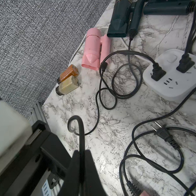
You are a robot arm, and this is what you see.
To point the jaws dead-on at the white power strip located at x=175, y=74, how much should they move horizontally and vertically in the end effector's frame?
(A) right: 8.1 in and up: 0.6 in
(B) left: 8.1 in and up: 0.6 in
(A) right: 8.1 in and up: 0.6 in
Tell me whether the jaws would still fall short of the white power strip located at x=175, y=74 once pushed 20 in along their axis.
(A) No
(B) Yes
(A) No
